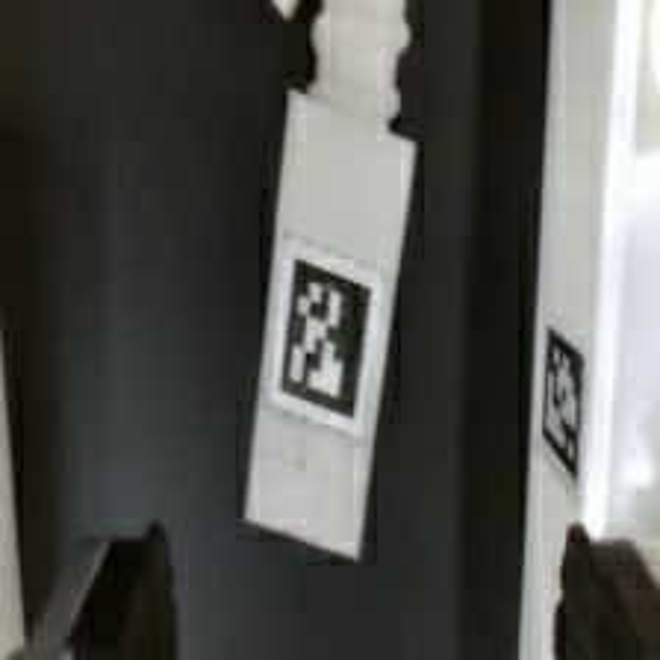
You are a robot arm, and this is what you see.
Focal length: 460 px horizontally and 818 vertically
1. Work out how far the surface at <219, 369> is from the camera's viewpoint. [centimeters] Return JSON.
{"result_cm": 14.3}
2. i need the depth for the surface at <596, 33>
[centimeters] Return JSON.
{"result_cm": 11.2}
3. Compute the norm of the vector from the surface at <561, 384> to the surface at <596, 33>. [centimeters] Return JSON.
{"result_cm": 5.3}
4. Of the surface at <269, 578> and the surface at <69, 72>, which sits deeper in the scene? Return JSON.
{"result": "surface at <269, 578>"}
